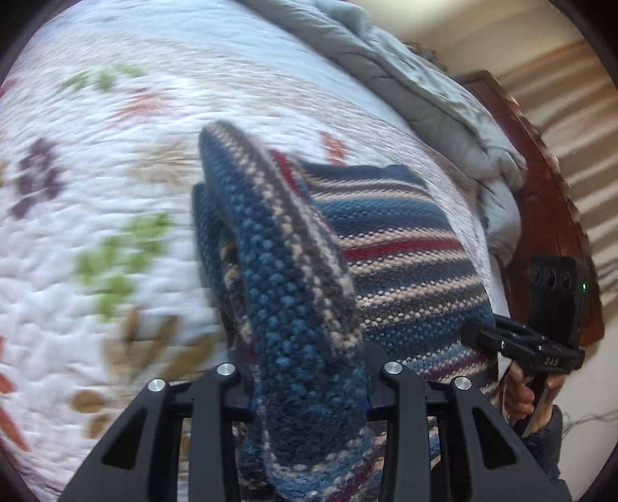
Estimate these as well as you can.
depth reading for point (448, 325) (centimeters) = 13.2
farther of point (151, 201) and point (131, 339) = point (151, 201)
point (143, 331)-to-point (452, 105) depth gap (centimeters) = 40.8
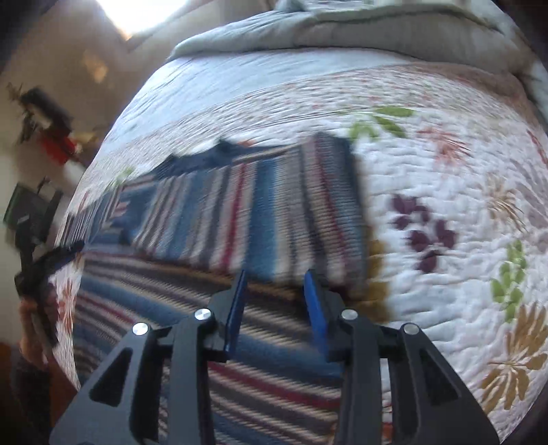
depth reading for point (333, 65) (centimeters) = 39.7
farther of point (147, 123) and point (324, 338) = point (147, 123)
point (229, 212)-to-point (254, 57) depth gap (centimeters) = 33.1
